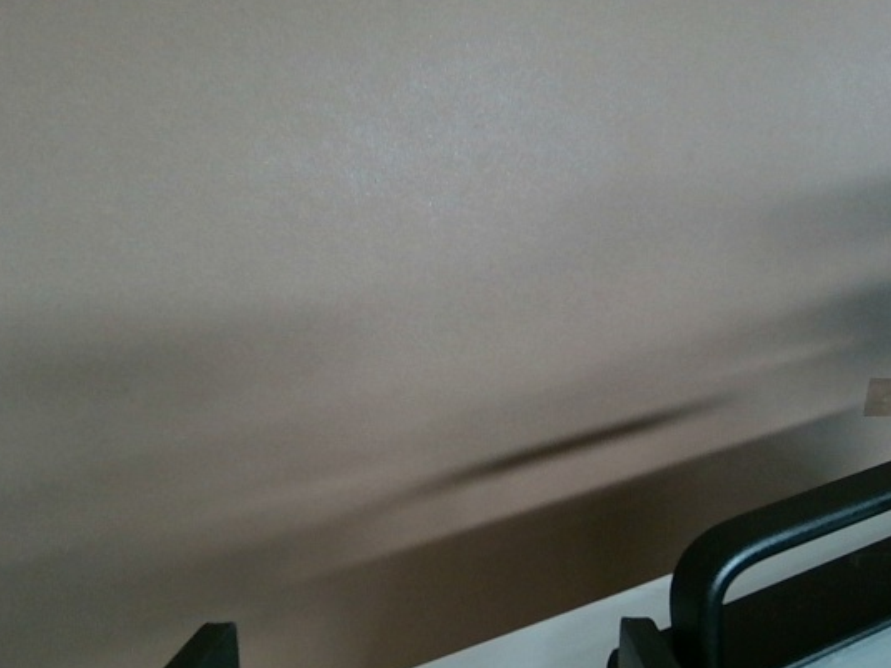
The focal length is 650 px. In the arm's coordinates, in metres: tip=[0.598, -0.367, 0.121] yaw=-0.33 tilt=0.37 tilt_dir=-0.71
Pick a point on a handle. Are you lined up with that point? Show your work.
Handle: pixel (816, 532)
Where the gripper would land: (348, 468)
Gap right in the picture: about 0.096 m
Gap up in the picture: about 0.021 m, after correcting for the viewing angle (in raw pixels, the point is below the landing spot)
Picture right, in the arm's axes = (cos(yaw), sin(yaw)) = (cos(-0.33), sin(-0.33)) = (0.946, -0.324)
Picture up, in the arm's axes = (-sin(yaw), cos(yaw)) = (0.324, 0.946)
Move = gap right * picture right + gap up * picture up = 0.096 * (0.946, -0.324) + 0.021 * (0.324, 0.946) = (0.098, -0.011) m
Goal = tip + move = (0.598, -0.367) + (0.098, -0.011) = (0.696, -0.378) m
Length of the move = sqrt(0.098^2 + (-0.011)^2) = 0.099 m
Lined up (within 0.02 m)? 0.099 >= 0.02, so no
